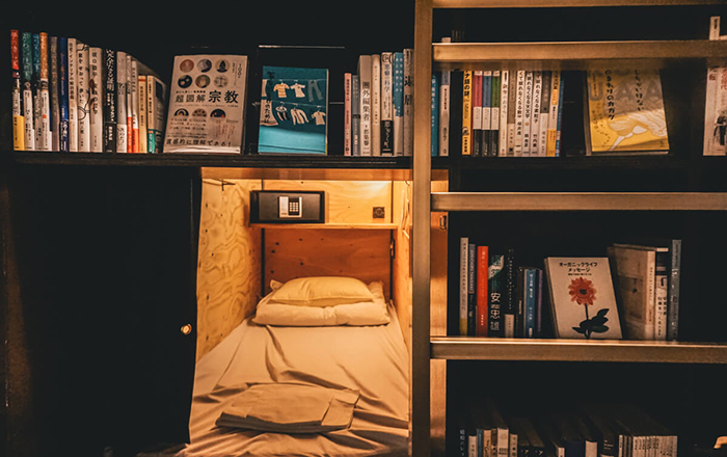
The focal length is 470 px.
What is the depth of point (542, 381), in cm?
96.6
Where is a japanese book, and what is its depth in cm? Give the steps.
Location: (17, 95)
Edge pixels: (14, 30), (19, 150)
Size in pixels = √((19 − 14)² + (150 − 30)²) = 120 px
True size ≈ 20.8 cm
Depth = focal length × true size ÷ size in pixels = 470 × 20.8 ÷ 120 = 81.5 cm
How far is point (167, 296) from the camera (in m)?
1.10
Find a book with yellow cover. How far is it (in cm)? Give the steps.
Location: (625, 112)
Edge pixels: (611, 70), (638, 153)
Size in pixels = √((638 − 611)² + (153 − 70)²) = 87 px
True size ≈ 15.4 cm
Depth = focal length × true size ÷ size in pixels = 470 × 15.4 ÷ 87 = 83.2 cm
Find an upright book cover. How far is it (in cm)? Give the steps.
Location: (207, 104)
Edge pixels: (194, 153), (219, 54)
Size in pixels = √((219 − 194)² + (153 − 54)²) = 102 px
True size ≈ 19.5 cm
Depth = focal length × true size ÷ size in pixels = 470 × 19.5 ÷ 102 = 89.9 cm
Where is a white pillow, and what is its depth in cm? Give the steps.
Location: (324, 313)
Edge pixels: (254, 315), (385, 310)
Size in pixels = √((385 − 254)² + (315 − 310)²) = 131 px
True size ≈ 53.4 cm
Depth = focal length × true size ÷ size in pixels = 470 × 53.4 ÷ 131 = 191.6 cm
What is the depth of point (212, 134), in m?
0.89
